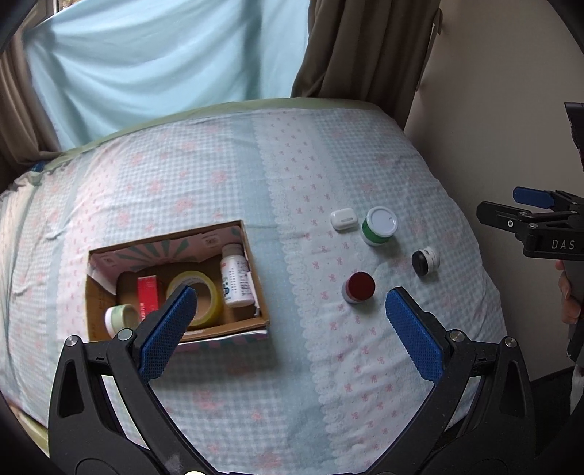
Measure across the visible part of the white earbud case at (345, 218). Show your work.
True size ~ 6.0 cm
Endpoints: (330, 223), (357, 216)
Apparent size = sqrt((357 - 330)**2 + (223 - 216)**2) = 28 px
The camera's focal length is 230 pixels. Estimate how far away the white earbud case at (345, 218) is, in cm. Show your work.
Depth = focal length * true size / apparent size = 230 * 6.0 / 28 = 49.3 cm
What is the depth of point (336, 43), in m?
0.548
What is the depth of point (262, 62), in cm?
75.4
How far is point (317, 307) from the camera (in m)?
0.385
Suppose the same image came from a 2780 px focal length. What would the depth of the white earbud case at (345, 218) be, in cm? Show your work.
Depth = focal length * true size / apparent size = 2780 * 6.0 / 28 = 595.7 cm
